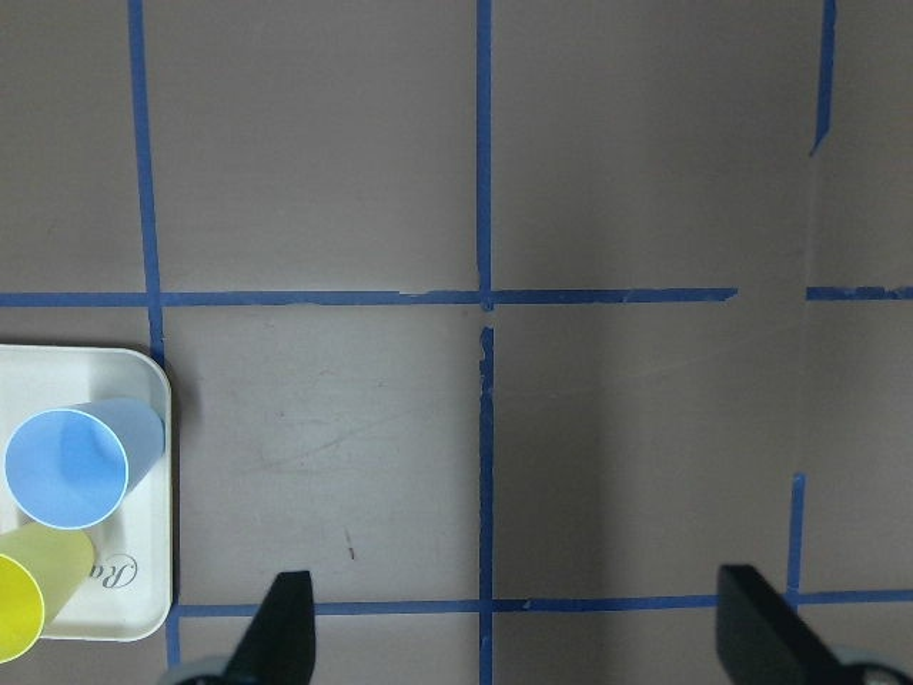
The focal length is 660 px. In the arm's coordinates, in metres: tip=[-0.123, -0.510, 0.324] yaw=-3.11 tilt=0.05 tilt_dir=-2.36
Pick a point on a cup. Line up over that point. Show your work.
Cup: at (77, 457)
Spot straight below the gripper: (465, 387)
Gap right in the image ≈ -0.274 m
Gap up in the image ≈ -0.038 m
Image right, in the arm's axes = (cos(yaw), sin(yaw)) = (cos(-3.11), sin(-3.11)) = (-1.000, -0.032)
Image up, in the arm's axes = (-sin(yaw), cos(yaw)) = (0.032, -1.000)
Move = gap right × image right + gap up × image up = -0.274 × (-1.000, -0.032) + (-0.038) × (0.032, -1.000) = (0.273, 0.047) m
New position = tip + move = (-0.123, -0.510) + (0.273, 0.047) = (0.150, -0.463) m
Distance to move = √(0.273² + 0.047²) = 0.277 m
Lined up to begin with (within 0.02 m)? 0.277 ≥ 0.02, so no
